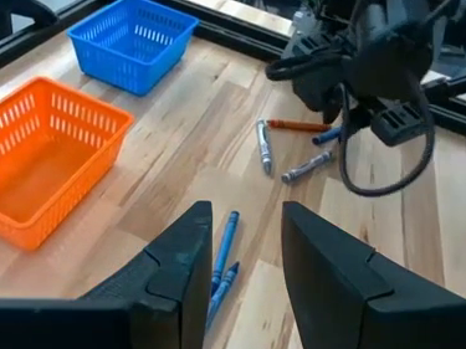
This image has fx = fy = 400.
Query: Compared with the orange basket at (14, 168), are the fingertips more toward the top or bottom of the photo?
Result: Bottom.
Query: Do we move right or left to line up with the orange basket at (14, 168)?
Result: Left.
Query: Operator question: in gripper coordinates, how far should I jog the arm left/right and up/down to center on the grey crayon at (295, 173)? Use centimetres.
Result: Right by 7.9 centimetres, down by 11.9 centimetres.
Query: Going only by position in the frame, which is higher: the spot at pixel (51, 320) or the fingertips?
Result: The fingertips.
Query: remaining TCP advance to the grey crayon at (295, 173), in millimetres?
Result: 316 millimetres.
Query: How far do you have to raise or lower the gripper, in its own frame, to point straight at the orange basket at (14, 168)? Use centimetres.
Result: Down by 8.9 centimetres.
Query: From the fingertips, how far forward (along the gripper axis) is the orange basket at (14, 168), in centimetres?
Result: 25.6 centimetres.
